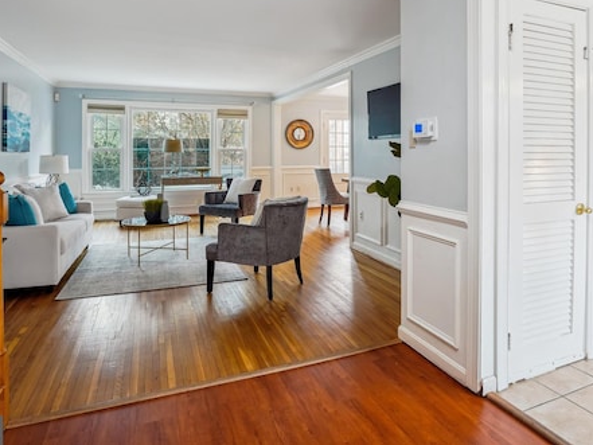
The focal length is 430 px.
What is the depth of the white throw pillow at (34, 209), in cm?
377.0
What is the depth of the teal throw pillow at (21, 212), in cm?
364.6
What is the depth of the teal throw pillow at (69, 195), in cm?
526.6
